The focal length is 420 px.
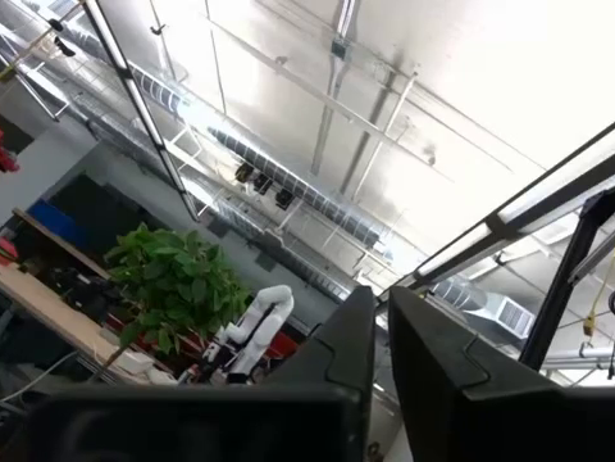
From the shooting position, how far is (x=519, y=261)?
261.9 cm

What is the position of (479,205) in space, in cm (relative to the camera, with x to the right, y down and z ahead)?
(109.2, -15.9, 253.7)

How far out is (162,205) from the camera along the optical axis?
4.15m

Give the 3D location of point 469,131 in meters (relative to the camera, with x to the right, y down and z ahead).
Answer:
(0.874, -0.535, 2.164)

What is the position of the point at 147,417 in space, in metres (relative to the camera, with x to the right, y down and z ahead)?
(-0.013, 0.016, 0.036)

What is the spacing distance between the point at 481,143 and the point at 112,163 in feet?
11.01

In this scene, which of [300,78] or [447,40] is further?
[300,78]

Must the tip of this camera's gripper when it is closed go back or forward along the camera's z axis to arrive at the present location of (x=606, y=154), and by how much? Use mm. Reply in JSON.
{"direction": "forward", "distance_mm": 1027}

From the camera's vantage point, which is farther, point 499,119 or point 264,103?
point 264,103

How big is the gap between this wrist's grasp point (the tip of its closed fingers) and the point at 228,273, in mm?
572

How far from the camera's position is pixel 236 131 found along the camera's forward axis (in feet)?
10.80

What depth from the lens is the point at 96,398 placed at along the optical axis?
0.117 ft

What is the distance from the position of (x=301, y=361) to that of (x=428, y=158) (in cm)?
261.1

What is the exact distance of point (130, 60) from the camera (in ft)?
11.43

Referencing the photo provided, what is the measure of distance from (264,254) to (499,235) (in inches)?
113.54

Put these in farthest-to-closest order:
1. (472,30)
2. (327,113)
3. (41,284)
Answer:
(327,113)
(41,284)
(472,30)

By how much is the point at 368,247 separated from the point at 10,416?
2969 millimetres

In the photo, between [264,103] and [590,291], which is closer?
[590,291]

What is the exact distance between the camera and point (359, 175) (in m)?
3.09

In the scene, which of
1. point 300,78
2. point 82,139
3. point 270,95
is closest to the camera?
point 300,78

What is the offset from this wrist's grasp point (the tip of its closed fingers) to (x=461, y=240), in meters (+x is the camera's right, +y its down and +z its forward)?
(0.744, 0.027, 1.881)

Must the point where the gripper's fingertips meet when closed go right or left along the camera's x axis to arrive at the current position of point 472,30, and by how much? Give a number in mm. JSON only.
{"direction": "right", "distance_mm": 703}

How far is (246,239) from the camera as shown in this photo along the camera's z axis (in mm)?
4307

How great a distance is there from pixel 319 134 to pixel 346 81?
1.847 ft

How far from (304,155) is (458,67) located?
159.7cm

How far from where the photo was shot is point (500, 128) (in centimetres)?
202.8

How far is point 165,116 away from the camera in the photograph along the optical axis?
12.014 ft
